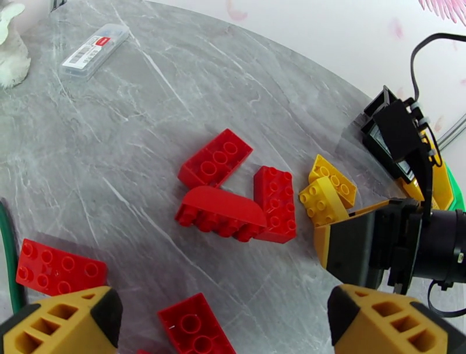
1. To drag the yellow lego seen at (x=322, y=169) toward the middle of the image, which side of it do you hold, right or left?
left
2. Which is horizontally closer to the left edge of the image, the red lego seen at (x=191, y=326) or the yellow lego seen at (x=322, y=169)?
the red lego
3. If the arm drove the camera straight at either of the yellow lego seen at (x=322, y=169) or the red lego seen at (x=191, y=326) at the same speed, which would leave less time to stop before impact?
the red lego
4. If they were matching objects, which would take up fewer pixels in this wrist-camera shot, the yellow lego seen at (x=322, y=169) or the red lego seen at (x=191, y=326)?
the yellow lego
